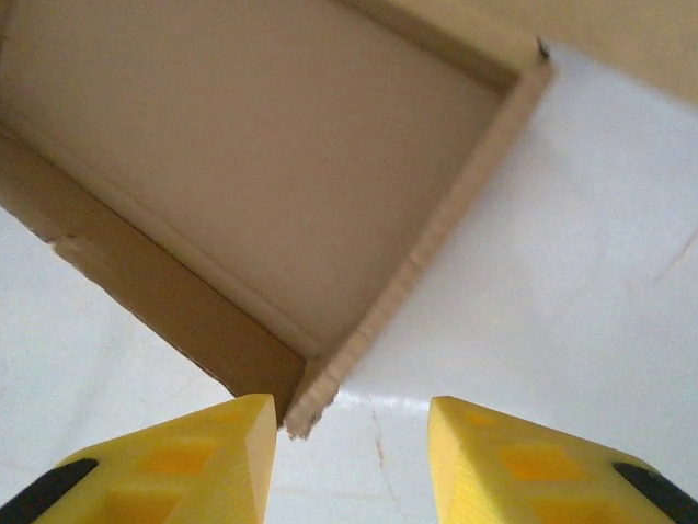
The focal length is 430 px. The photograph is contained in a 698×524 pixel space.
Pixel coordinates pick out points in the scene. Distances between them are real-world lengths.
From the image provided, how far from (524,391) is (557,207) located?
0.269 feet

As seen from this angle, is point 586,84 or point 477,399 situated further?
point 477,399

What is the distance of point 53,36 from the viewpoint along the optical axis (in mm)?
241

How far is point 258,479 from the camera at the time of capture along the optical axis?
8.0 centimetres

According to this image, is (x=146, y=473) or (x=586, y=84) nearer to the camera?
(x=146, y=473)

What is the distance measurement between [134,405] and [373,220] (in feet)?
0.602

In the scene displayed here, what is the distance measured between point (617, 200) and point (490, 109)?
6.3 cm

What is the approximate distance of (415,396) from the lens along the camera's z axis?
206mm

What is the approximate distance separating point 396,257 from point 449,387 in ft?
0.216

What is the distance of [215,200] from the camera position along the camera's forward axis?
224mm

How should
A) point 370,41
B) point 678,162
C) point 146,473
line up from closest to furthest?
point 146,473 < point 678,162 < point 370,41

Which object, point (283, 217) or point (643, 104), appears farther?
point (283, 217)

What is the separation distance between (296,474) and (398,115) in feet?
0.624

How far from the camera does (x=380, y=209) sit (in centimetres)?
20.0

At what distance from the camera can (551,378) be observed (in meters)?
0.188

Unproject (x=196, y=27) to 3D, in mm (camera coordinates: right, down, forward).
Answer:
(-77, -119, 216)

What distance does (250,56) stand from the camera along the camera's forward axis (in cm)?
21.0

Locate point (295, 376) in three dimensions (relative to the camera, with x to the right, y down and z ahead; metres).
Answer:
(-0.026, 0.055, 0.205)

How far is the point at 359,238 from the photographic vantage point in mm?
205

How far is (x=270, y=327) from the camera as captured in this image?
0.223 metres

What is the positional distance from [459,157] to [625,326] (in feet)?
0.323

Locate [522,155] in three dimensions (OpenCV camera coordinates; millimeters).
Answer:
(73, -45, 181)

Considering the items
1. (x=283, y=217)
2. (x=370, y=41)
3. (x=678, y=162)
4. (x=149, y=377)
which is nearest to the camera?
(x=678, y=162)
